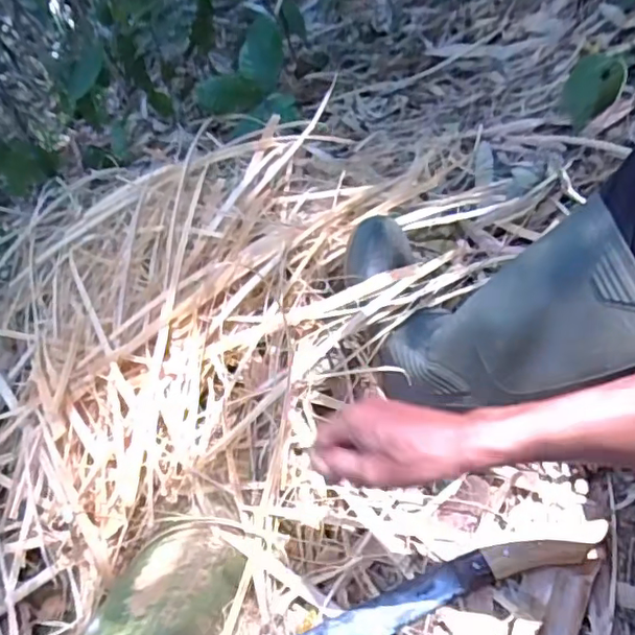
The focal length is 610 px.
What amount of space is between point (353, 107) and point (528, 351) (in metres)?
0.951

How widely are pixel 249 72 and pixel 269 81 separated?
0.051 metres

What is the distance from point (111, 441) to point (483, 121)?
0.839 meters

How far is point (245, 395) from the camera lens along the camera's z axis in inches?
27.15

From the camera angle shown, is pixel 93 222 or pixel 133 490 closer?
pixel 133 490

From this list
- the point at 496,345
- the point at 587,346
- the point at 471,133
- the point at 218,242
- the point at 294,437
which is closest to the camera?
the point at 587,346

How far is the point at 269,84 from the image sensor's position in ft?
4.651

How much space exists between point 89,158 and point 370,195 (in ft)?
2.912

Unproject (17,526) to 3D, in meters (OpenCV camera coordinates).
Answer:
(-0.341, 0.238, 0.677)

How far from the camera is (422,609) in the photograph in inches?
23.27

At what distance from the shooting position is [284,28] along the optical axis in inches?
83.01

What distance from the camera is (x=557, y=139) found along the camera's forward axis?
3.206 feet

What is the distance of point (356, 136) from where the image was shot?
1.220m

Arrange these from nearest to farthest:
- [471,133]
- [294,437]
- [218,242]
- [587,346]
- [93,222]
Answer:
[587,346]
[294,437]
[218,242]
[93,222]
[471,133]

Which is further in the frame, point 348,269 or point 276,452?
point 348,269

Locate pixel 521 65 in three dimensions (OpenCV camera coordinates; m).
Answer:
(0.434, -0.536, 1.345)

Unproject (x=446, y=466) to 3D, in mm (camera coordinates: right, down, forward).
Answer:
(88, 102, 415)

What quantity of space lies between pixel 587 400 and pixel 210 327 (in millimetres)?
446

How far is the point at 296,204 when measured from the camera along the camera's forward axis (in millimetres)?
862

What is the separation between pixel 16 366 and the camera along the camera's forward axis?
833mm

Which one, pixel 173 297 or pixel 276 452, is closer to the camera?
pixel 276 452

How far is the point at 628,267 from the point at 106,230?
0.673 metres

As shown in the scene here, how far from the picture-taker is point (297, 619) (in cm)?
61.9
